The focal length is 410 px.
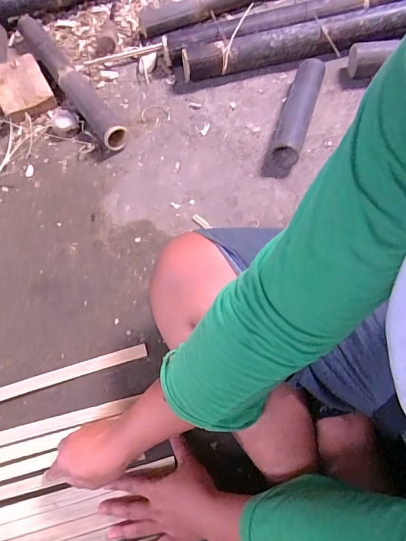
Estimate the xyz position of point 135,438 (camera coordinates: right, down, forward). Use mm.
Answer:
(-79, 198, 483)

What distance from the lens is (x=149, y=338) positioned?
0.693 m

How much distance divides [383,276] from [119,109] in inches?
31.38

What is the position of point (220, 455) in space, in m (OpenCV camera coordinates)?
(0.026, 0.274, 0.607)

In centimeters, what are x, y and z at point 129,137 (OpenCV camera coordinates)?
(-15.8, -28.7, 88.3)

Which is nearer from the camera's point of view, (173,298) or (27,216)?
(173,298)

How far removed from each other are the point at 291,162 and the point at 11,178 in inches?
22.80

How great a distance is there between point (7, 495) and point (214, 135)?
0.746 meters

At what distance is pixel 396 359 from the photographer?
0.364 meters

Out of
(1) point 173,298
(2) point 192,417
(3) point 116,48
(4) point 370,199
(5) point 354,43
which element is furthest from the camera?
(3) point 116,48

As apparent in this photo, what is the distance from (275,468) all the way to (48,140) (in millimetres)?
790

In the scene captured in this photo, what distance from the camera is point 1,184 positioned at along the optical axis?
866 millimetres

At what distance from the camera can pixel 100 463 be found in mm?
499

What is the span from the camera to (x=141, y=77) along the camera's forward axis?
3.193 ft

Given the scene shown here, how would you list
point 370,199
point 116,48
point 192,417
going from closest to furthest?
point 370,199, point 192,417, point 116,48

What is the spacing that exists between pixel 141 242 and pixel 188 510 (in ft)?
1.489

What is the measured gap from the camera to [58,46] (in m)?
1.006

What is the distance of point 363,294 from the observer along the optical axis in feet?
1.058

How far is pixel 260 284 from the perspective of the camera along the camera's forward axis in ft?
1.223

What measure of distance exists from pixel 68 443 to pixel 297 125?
0.669 meters

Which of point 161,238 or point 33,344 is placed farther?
point 161,238

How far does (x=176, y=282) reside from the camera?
0.511m

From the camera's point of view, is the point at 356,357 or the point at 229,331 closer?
the point at 229,331
